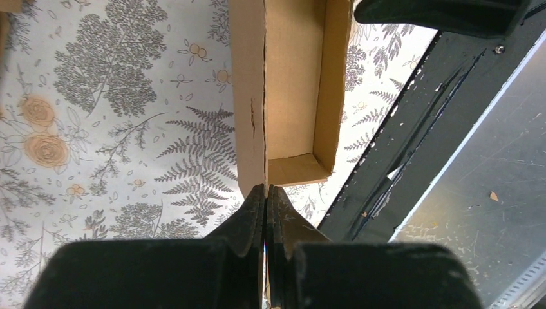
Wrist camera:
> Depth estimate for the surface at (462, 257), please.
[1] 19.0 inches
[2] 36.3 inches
[1]
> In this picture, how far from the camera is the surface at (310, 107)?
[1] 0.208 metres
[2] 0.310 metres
[2]
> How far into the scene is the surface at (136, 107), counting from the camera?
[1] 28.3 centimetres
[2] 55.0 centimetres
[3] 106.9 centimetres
[1]
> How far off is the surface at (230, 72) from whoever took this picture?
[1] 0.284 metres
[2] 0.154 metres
[1]
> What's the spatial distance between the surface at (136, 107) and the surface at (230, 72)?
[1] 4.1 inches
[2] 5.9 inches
[1]
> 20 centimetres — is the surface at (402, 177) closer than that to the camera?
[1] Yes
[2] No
[2]
